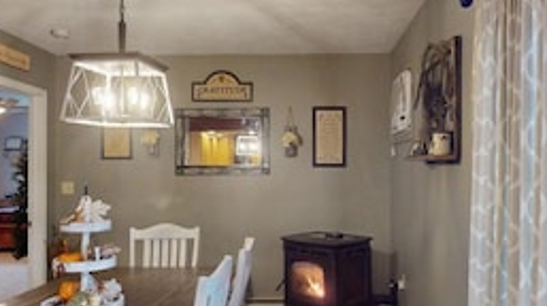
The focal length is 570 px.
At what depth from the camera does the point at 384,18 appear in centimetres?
431

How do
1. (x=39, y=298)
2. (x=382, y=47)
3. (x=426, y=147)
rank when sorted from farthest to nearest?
(x=382, y=47) → (x=426, y=147) → (x=39, y=298)

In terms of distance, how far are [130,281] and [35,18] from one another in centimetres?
224

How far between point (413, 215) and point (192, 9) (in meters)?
2.15

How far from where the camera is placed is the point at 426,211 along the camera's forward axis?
3729 millimetres

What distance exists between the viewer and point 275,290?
5365 millimetres

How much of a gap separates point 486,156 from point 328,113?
11.2 feet

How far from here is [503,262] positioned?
192 cm

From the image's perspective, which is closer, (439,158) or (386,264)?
(439,158)

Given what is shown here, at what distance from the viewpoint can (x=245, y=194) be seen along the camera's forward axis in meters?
5.44

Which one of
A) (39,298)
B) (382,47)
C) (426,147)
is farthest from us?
(382,47)

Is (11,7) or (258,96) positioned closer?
(11,7)

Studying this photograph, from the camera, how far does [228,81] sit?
5527 mm

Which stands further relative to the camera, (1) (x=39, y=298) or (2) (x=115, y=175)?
(2) (x=115, y=175)

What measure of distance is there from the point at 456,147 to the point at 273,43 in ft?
8.38

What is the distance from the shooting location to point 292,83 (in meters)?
5.50

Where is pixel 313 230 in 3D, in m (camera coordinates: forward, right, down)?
(5.36, 0.39, 0.75)

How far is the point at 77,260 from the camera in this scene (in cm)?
227

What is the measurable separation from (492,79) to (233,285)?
1.52m

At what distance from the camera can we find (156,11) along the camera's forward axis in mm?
4239

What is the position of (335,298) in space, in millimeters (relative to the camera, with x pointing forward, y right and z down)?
(4205, 474, 1109)

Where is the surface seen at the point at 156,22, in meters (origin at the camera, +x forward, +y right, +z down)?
(4.50, -0.85, -0.94)

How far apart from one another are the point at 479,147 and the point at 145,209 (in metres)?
3.96
